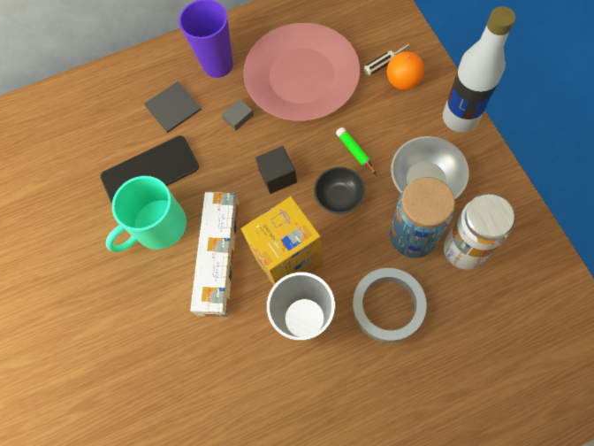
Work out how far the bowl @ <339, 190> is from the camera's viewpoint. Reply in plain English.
Depth: 82.9 cm.
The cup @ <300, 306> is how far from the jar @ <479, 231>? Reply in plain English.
~27.4 cm
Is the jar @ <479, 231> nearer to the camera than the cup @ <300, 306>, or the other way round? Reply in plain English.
The jar, I think.
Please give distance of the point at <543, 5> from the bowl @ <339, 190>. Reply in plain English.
Close to 142.2 cm.
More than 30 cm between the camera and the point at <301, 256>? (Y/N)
Y
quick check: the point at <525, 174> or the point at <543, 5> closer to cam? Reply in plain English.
The point at <525, 174> is in front.
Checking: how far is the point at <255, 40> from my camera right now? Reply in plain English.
94.4 cm.
